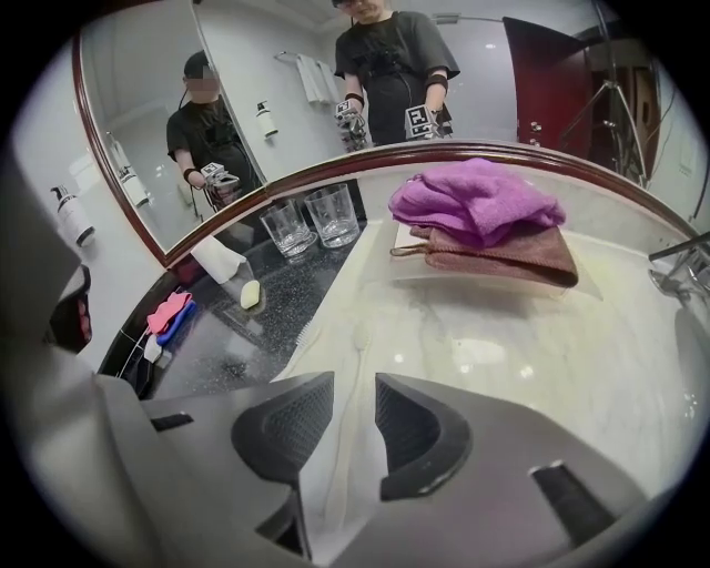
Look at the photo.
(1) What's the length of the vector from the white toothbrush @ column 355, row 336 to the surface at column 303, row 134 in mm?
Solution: 1144 millimetres.
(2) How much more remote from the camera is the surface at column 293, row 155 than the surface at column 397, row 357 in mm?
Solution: 581 millimetres.
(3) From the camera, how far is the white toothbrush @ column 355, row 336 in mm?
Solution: 169 millimetres.
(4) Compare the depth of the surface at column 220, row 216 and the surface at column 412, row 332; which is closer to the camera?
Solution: The surface at column 412, row 332.
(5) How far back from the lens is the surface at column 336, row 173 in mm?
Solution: 273 millimetres.
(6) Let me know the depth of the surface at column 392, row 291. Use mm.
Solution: 198 millimetres.
